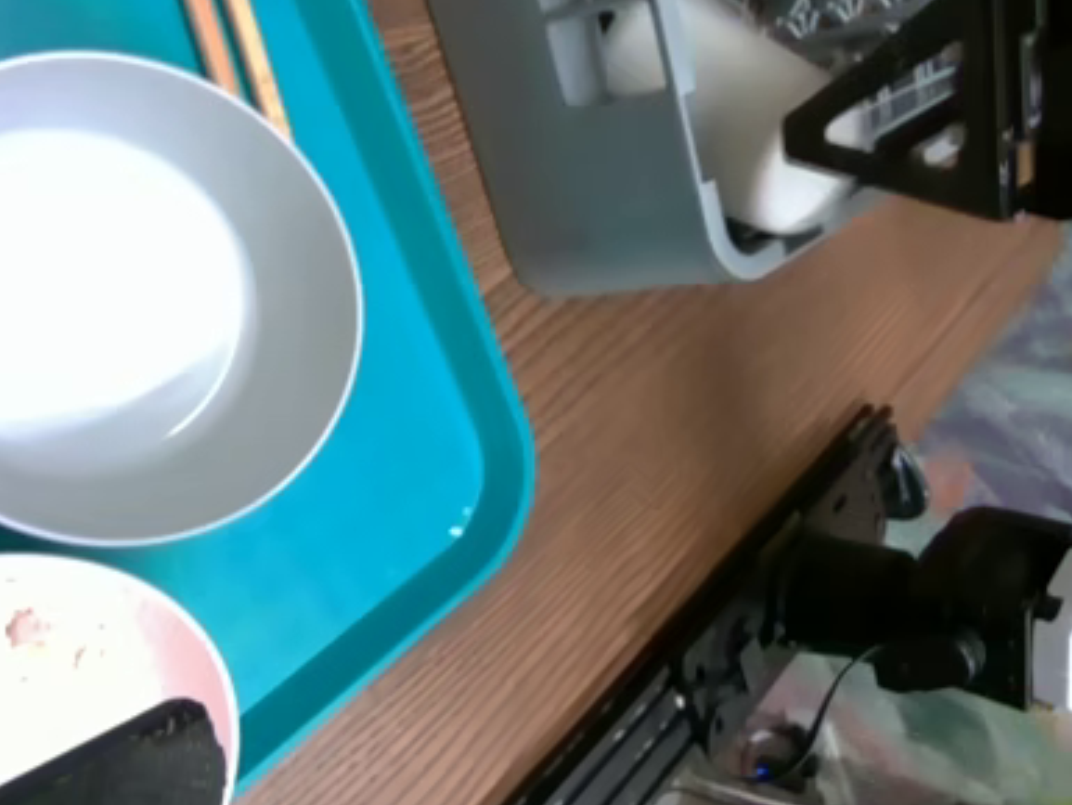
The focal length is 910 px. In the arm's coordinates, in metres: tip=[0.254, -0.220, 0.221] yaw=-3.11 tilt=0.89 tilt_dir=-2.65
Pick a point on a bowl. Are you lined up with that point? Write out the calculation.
Bowl: at (90, 285)
Spot straight below the gripper: (65, 502)
Offset right in the picture ≈ 0.017 m
Offset up in the picture ≈ 0.056 m
Picture right, in the arm's axes = (cos(yaw), sin(yaw)) = (cos(-3.11), sin(-3.11)) = (-1.000, -0.032)
Picture up, in the arm's axes = (-sin(yaw), cos(yaw)) = (0.032, -1.000)
Move = offset right × picture right + offset up × picture up = 0.017 × (-1.000, -0.032) + 0.056 × (0.032, -1.000) = (-0.015, -0.057) m
Goal = tip + move = (0.254, -0.220) + (-0.015, -0.057) = (0.239, -0.277) m
Length of the move = √((-0.015)² + (-0.057)²) = 0.059 m
Lined up (within 0.02 m)? 0.059 ≥ 0.02, so no
